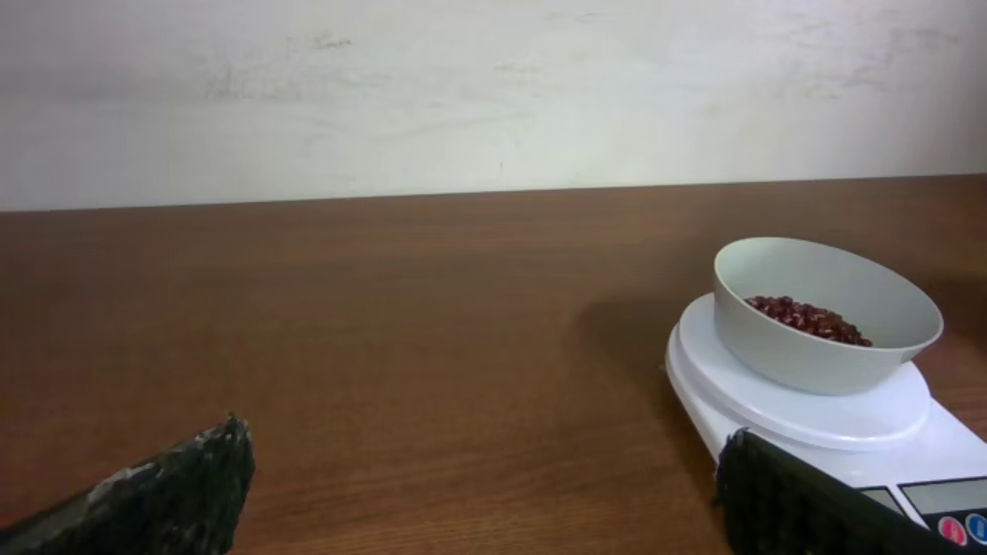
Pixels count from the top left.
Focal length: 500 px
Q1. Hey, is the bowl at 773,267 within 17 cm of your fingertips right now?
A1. No

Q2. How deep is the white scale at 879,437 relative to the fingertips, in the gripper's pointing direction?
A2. About 5.2 in

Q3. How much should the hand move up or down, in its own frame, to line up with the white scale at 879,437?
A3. Down 4.8 in

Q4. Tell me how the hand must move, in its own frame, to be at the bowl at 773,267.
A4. Right 7.8 in; down 3.0 in; forward 9.8 in

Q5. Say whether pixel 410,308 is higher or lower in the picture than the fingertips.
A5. Higher

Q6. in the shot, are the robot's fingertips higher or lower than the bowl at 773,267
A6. Lower

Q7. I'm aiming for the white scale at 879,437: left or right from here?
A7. Right

